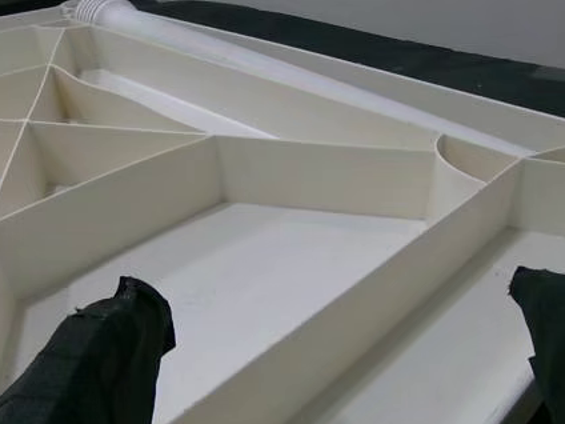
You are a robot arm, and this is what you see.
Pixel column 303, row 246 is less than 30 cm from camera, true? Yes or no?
yes
